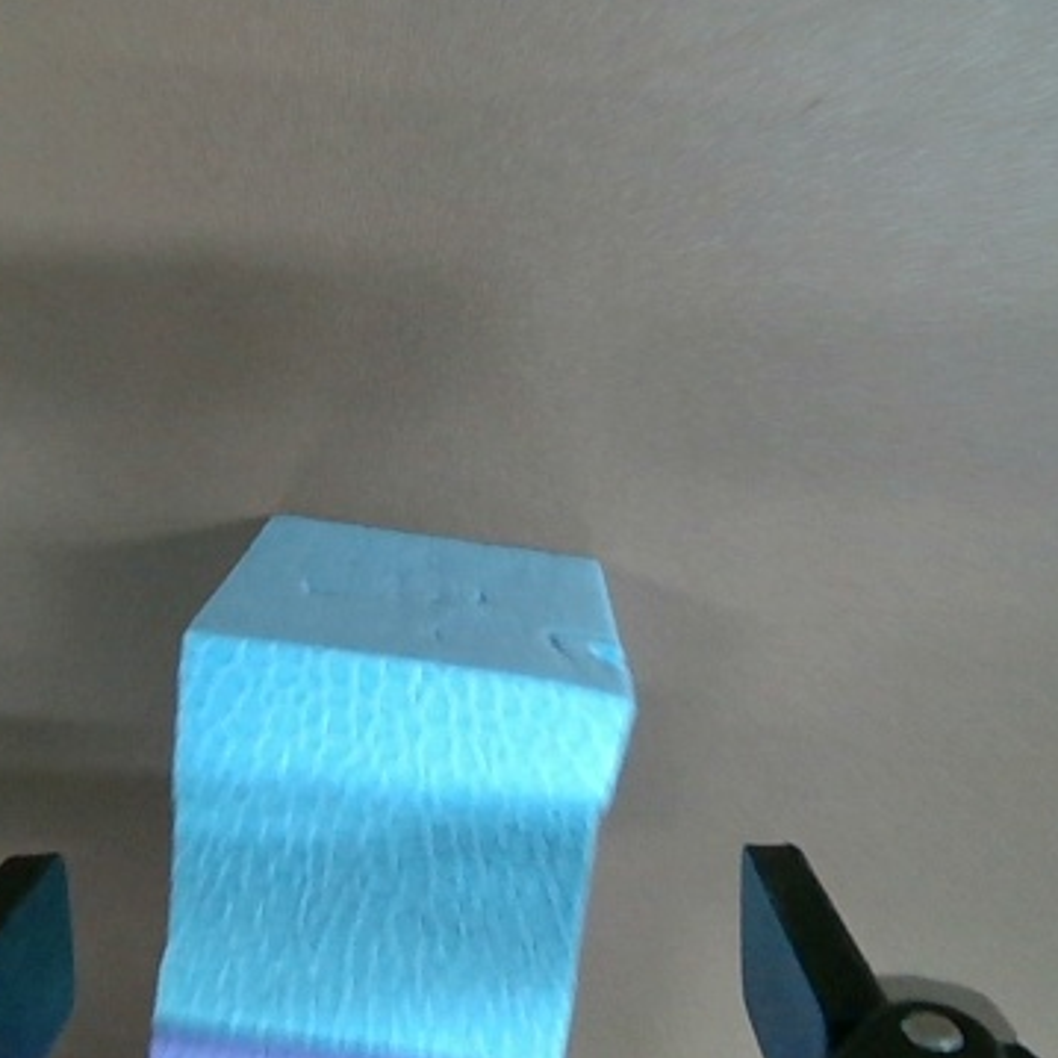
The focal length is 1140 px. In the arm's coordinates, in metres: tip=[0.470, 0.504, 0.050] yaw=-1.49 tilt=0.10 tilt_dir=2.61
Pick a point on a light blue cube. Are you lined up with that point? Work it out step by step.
Light blue cube: at (402, 776)
Spot straight below the gripper: (406, 870)
Error right in the picture ~ 0.001 m
Error up in the picture ~ 0.021 m
Picture right, in the arm's axes = (cos(yaw), sin(yaw)) = (cos(-1.49), sin(-1.49)) = (0.081, -0.997)
Picture up, in the arm's axes = (-sin(yaw), cos(yaw)) = (0.997, 0.081)
Move = error right * picture right + error up * picture up = 0.001 * (0.081, -0.997) + 0.021 * (0.997, 0.081) = (0.021, 0.001) m
Goal = tip + move = (0.470, 0.504) + (0.021, 0.001) = (0.491, 0.505) m
Length of the move = sqrt(0.021**2 + 0.001**2) = 0.021 m
Lined up (within 0.02 m)? 0.021 >= 0.02, so no
